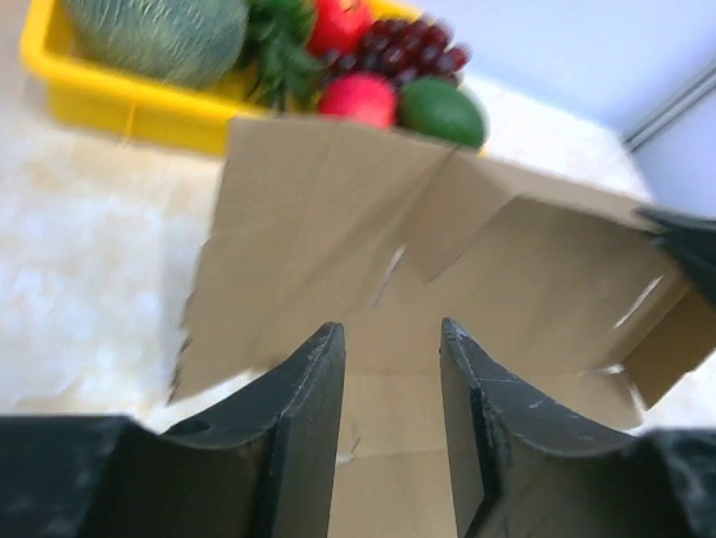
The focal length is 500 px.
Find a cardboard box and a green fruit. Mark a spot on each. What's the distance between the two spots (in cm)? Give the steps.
Cardboard box: at (539, 261), depth ~ 33.8 cm
Green fruit: at (434, 109), depth ~ 41.0 cm
Offset across the image ~ 14.0 cm
Depth offset = 41.0 - 33.8 = 7.2 cm
Distance = sqrt(offset across the image**2 + depth offset**2) = sqrt(14.0**2 + 7.2**2) = 15.7 cm
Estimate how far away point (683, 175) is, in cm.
83.1
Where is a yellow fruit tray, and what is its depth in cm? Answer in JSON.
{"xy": [96, 96], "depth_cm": 31.9}
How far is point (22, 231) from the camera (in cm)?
29.9
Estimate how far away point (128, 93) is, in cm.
31.5
